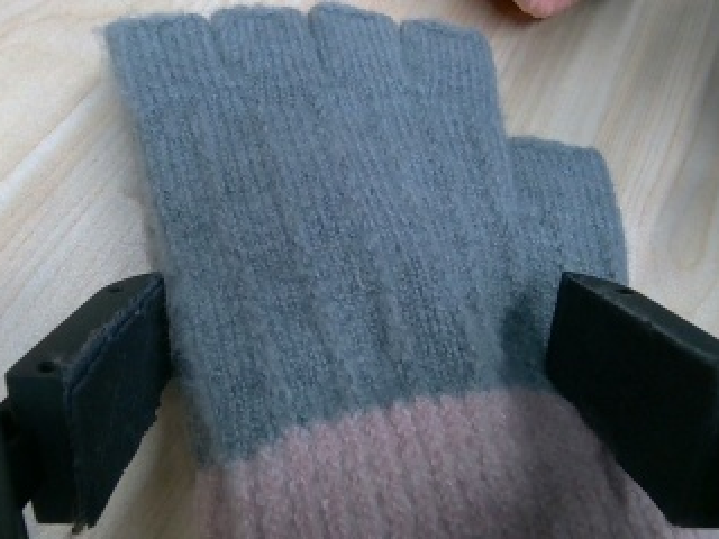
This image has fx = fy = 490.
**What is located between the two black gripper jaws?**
A knitted fingerless glove is located between the two black jaws.

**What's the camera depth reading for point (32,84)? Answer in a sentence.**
That's 116 mm.

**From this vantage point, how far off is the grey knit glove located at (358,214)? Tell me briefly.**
About 92 mm.

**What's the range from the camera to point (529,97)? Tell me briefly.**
Close to 146 mm.

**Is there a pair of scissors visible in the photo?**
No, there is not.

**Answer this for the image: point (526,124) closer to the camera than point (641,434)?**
No.

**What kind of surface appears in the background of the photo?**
The background is a light-coloured surface with a wood-grain pattern.

